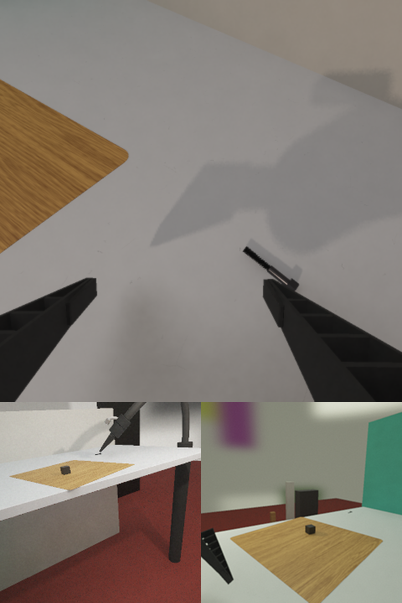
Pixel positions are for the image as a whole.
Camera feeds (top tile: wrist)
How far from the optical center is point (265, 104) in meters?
0.321

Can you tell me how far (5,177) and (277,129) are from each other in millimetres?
296

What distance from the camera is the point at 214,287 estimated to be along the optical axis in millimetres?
161

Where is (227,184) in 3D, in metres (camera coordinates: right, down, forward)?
(0.026, -0.017, 0.223)

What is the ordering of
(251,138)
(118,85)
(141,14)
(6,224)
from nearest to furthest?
1. (6,224)
2. (251,138)
3. (118,85)
4. (141,14)

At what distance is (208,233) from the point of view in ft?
0.616

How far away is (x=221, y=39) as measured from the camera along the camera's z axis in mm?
475

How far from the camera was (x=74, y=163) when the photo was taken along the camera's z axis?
225mm

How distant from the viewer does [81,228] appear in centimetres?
18.2

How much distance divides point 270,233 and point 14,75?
1.343 feet

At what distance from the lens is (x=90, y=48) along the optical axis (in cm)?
40.1

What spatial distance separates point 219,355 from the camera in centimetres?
13.7

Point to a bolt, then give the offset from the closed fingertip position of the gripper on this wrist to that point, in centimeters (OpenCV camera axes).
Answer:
(272, 270), offset (6.3, 0.2, 4.0)

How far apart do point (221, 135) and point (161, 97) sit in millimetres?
112

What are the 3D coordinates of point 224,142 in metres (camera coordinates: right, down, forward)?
(0.027, -0.067, 0.263)

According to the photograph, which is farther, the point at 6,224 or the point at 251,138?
the point at 251,138

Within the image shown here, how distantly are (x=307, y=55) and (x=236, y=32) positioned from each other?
0.165 m

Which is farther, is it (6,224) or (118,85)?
(118,85)
